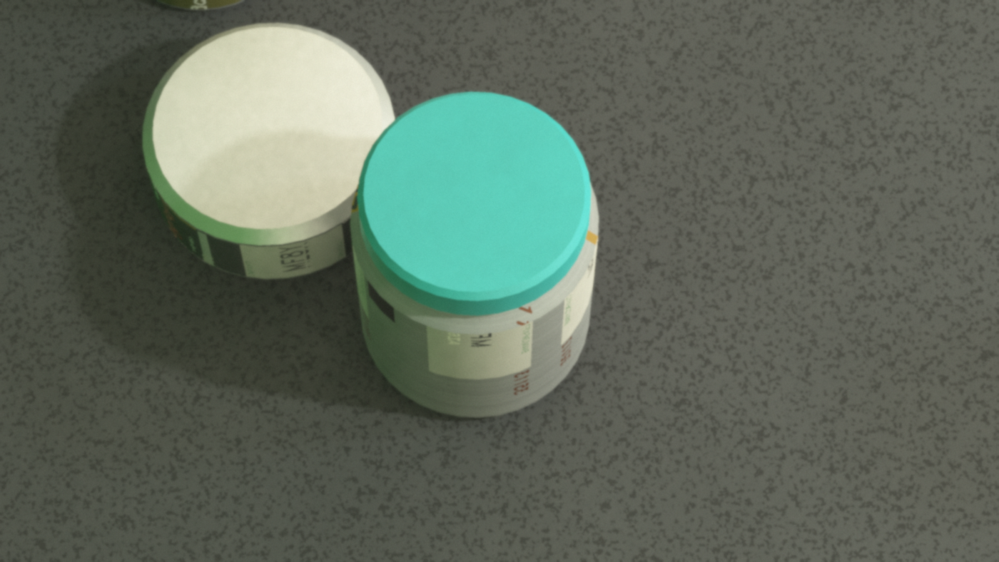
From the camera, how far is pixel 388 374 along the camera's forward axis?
761 mm

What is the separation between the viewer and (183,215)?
2.504 ft

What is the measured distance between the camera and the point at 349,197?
2.503ft

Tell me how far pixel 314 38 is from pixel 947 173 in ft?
0.739

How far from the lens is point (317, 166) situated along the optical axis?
2.518 ft

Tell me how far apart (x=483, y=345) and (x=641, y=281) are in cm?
10.0

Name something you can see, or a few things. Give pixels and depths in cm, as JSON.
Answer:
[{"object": "can", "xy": [264, 147], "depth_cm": 77.0}]

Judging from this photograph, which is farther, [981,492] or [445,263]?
[981,492]

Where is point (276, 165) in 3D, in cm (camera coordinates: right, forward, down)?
(-7.4, 76.8, -3.9)

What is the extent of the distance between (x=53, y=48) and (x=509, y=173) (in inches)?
8.38

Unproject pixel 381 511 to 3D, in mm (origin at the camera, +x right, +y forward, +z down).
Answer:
(-39, 754, 75)

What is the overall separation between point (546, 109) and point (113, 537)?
21.3 centimetres

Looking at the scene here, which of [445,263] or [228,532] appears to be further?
[228,532]

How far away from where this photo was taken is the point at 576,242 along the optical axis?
2.267ft

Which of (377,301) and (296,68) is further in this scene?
(296,68)

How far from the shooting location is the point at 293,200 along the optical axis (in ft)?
2.500

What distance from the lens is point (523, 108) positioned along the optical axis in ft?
2.324

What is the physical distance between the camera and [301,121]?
774 millimetres
